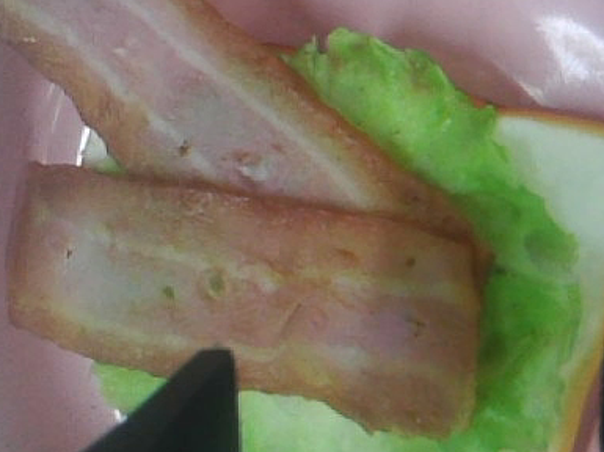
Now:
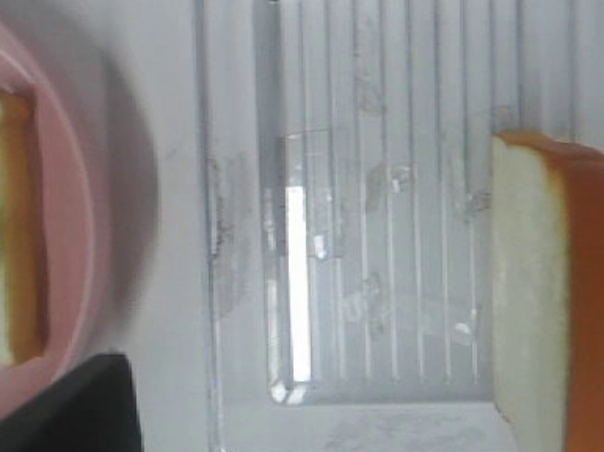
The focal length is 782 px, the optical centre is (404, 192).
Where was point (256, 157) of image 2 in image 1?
out of view
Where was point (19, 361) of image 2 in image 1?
out of view
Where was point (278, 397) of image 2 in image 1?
out of view
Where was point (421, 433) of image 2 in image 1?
out of view
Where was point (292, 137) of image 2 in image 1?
out of view
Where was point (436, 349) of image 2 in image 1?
out of view
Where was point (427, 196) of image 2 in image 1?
out of view
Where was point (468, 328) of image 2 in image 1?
out of view
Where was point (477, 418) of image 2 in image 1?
out of view
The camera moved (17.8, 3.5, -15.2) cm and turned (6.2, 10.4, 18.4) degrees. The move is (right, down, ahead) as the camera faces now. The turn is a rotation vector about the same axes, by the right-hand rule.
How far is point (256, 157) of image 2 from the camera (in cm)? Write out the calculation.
Same point in image 1: out of view, so can't triangulate
Estimated depth: about 32.4 cm
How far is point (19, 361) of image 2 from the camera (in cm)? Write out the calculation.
Same point in image 1: out of view, so can't triangulate
Estimated depth: about 31.7 cm
